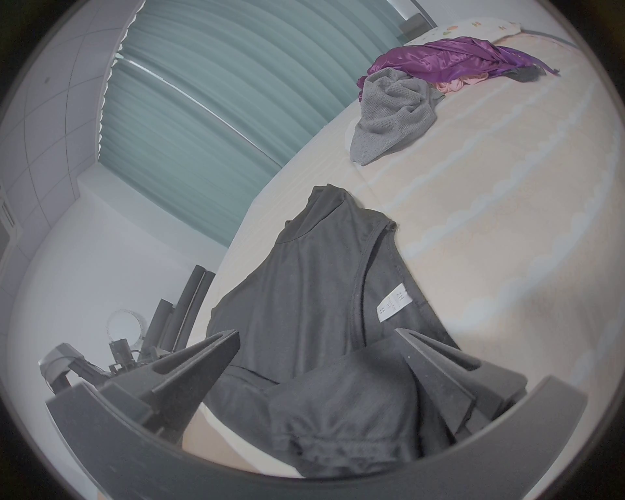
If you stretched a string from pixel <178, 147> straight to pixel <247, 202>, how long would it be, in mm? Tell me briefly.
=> Measured in 3D, the distance from pixel <178, 147> to pixel <247, 202> is 1014 millimeters.
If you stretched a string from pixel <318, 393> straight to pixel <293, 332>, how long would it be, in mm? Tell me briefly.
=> Measured in 3D, the distance from pixel <318, 393> to pixel <293, 332> is 85 millimeters.
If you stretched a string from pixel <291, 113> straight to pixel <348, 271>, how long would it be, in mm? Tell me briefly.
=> Measured in 3D, the distance from pixel <291, 113> to pixel <348, 271> is 1482 millimeters.
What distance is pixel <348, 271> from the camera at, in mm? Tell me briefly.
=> Seen from the camera, pixel <348, 271> lies at a depth of 189 millimeters.
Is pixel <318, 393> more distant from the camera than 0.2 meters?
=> no
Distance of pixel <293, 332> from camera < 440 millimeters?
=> yes
